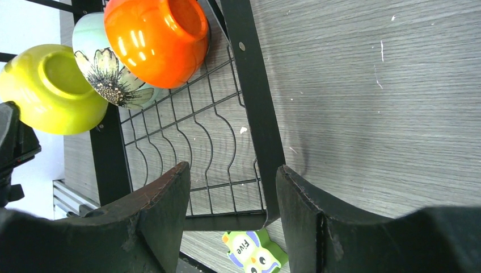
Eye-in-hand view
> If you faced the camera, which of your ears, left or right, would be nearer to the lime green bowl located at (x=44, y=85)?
Right.
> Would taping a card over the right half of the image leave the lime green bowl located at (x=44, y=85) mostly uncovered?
Yes.
